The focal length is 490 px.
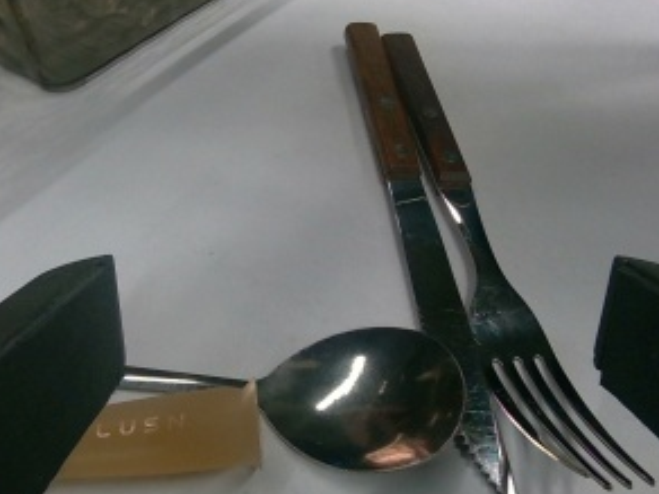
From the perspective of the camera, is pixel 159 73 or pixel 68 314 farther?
pixel 159 73

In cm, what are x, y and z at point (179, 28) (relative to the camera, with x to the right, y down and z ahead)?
(-7.4, -10.7, 23.5)

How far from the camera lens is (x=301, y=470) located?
120 millimetres

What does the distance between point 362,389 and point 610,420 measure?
0.233 feet

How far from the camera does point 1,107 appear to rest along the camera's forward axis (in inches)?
7.43

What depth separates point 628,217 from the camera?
187 millimetres

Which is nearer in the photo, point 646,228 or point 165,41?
point 646,228

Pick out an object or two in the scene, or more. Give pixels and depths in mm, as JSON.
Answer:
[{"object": "steel spoon", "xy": [359, 400], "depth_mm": 121}]

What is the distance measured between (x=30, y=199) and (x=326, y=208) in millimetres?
101

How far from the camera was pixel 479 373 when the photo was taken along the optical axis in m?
0.135

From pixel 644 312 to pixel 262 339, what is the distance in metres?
0.096

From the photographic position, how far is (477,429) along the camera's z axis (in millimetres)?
127

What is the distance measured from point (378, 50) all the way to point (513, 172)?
81mm

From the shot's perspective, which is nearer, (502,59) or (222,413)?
(222,413)

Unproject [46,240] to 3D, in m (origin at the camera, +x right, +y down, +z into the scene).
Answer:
(-0.091, -0.002, 0.153)

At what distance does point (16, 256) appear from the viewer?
14.9 centimetres

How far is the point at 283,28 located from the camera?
246 millimetres

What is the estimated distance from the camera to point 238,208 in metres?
0.169
